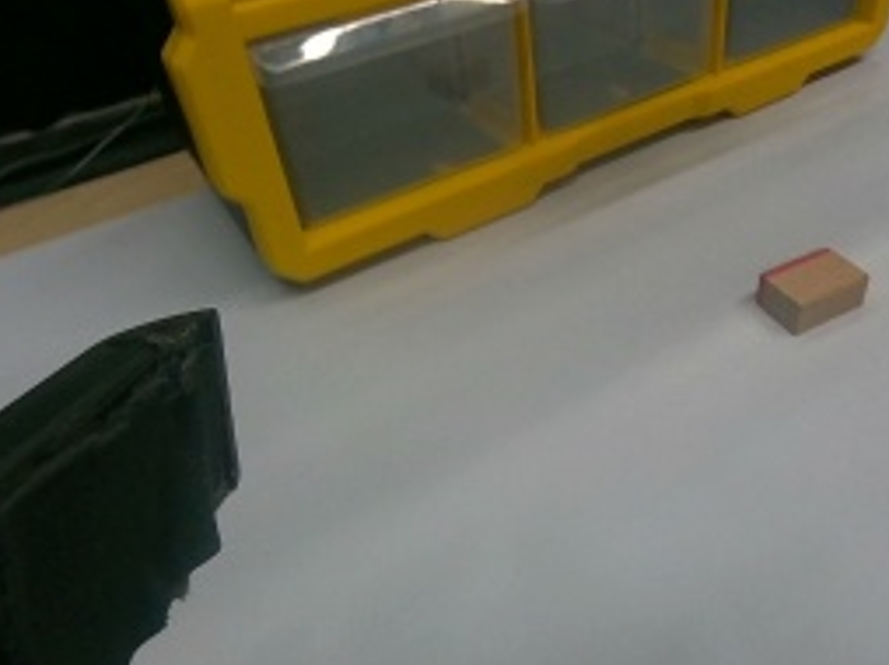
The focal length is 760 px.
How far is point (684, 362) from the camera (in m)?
0.288
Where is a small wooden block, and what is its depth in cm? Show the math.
Position in the image: (810, 288)
Endpoints: (763, 311), (855, 269)
Size in pixels = sqrt((855 - 763)^2 + (311 - 269)^2) = 101 px
Actual size ≈ 3.9 cm
Distance from the camera = focal length * actual size / size in pixels = 760 * 3.9 / 101 = 29.3 cm
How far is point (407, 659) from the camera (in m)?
0.209
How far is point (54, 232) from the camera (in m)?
0.412
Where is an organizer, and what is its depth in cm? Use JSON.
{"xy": [425, 54], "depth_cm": 30.9}
